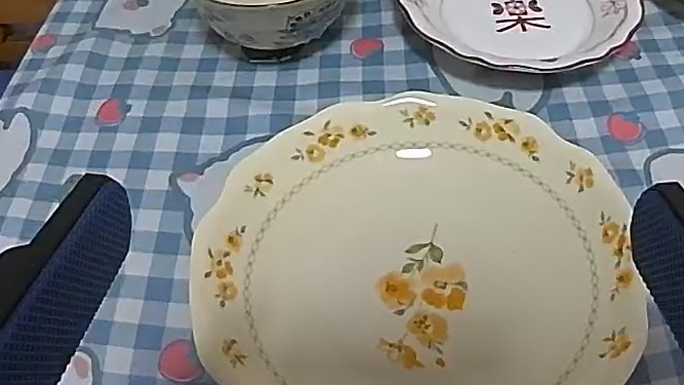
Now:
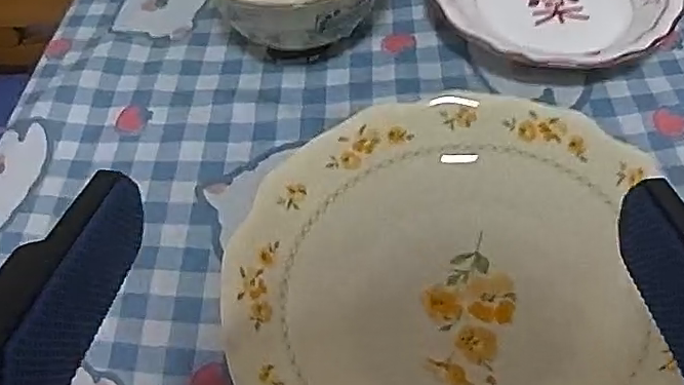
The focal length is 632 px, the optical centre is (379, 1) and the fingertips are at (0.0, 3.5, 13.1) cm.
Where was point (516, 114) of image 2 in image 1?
[472, 115]
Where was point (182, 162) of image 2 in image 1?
[157, 152]
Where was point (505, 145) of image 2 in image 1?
[461, 143]
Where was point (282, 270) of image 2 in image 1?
[248, 253]
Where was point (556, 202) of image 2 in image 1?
[508, 198]
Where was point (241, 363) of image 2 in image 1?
[207, 340]
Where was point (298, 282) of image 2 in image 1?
[263, 265]
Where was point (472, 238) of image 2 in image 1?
[427, 229]
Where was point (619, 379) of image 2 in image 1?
[563, 364]
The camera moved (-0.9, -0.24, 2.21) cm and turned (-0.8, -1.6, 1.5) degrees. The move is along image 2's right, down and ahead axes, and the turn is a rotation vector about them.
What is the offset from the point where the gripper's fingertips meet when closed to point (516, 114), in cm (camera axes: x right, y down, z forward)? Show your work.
In image 1: (472, 115)
Lens distortion: too large to triangulate
Depth ~ 32.3 cm
Right of the camera ~ 7.2 cm
Down from the camera ~ 5.9 cm
From the fingertips = (right, down, depth) - fingertips = (7.2, 5.9, 32.3) - (0.0, 3.5, 13.1) = (7.2, 2.4, 19.2) cm
Between the fingers? no
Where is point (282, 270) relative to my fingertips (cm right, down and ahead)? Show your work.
In image 1: (248, 253)
Lens distortion: noticeable, but triangulation still works here
Corrected for the turn = (248, 253) rotated by (0.8, 1.6, -1.5) degrees = (273, 245)
Disparity in y = 245 - 270 = -25 px
Pixels from centre = 245 - 1 = 244 px
Depth = (focal length * move down - pixels from centre * move ahead) / disparity = (632 * (-0.24) - 244 * 2.21) / (-25) = (-151.68 - 539.24) / (-25) = -690.92 / (-25) = 27.6 cm
Right of the camera ~ -4.6 cm
Down from the camera ~ 12.6 cm
From the fingertips = (right, down, depth) - fingertips = (-4.6, 12.6, 27.6) - (0.0, 3.5, 13.1) = (-4.6, 9.1, 14.5) cm
Between the fingers? no
